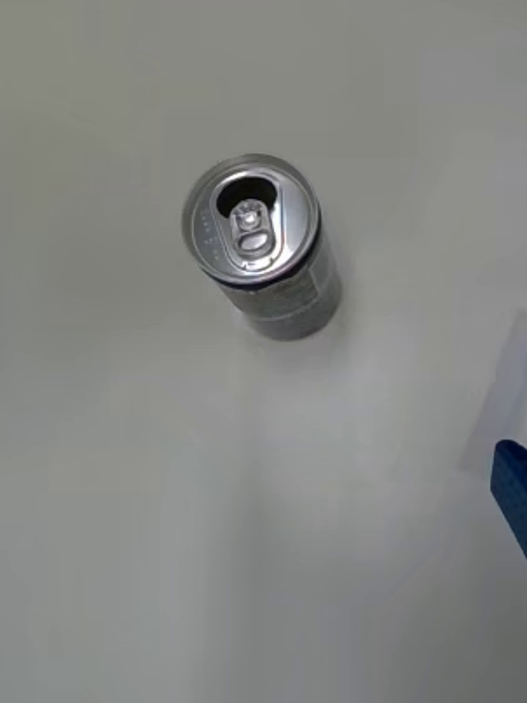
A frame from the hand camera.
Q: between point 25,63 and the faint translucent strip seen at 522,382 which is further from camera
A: point 25,63
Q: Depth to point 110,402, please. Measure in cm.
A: roughly 35.8 centimeters
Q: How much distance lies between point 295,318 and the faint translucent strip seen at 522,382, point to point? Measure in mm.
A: roughly 111 millimeters
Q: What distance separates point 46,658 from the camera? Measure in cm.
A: roughly 34.0 centimeters
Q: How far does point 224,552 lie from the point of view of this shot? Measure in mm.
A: roughly 334 millimeters
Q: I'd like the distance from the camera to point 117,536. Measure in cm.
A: roughly 34.4 centimeters
